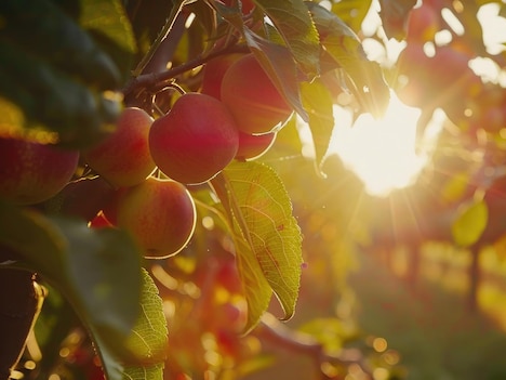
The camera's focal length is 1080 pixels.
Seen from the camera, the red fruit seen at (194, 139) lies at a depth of 31.0 in.
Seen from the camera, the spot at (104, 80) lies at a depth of 23.1 in.
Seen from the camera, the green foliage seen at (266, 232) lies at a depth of 33.7 in.
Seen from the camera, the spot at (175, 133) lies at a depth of 31.0 in.
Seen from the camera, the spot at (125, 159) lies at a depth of 30.9 in.
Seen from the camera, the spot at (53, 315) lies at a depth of 41.7 in.
